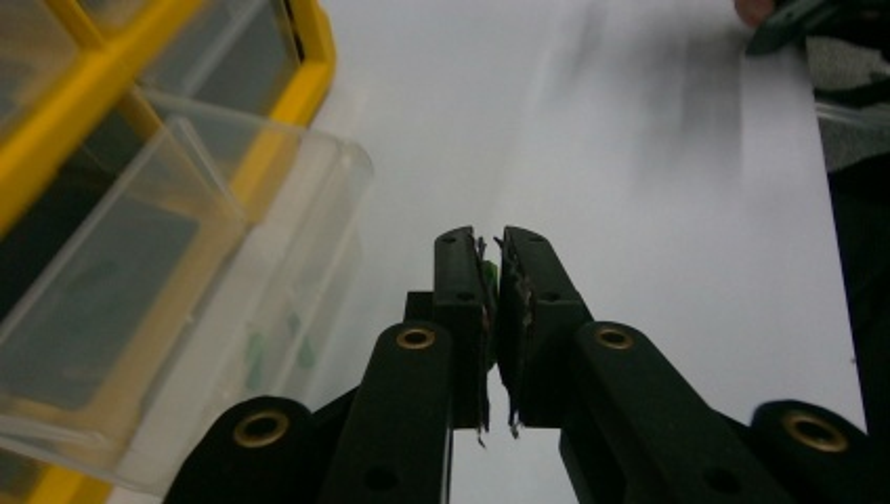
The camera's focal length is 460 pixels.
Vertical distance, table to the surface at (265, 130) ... 10.0 centimetres
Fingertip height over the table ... 12.2 centimetres
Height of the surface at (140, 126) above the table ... 8.6 centimetres
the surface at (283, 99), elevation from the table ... 2.5 centimetres
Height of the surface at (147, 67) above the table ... 10.6 centimetres
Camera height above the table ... 22.5 centimetres
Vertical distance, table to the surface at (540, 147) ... 0.0 centimetres
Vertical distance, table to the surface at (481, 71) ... 0.0 centimetres
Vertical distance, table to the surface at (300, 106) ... 2.3 centimetres
